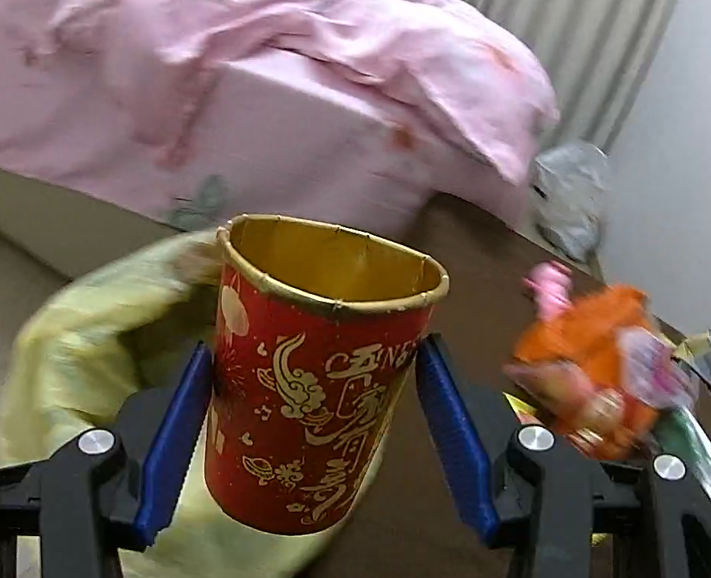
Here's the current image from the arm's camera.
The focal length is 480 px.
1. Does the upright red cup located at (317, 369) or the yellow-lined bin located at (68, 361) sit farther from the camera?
The yellow-lined bin.
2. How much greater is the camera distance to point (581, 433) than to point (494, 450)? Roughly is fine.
Point (581, 433) is farther by 9 inches.
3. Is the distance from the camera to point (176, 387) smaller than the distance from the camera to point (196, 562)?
yes
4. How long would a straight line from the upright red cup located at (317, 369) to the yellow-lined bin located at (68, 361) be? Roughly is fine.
~8 inches
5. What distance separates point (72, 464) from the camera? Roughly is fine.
3 inches.
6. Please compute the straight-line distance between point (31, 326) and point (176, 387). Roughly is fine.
Straight line: 9 inches.
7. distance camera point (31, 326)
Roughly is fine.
Its depth is about 10 inches.
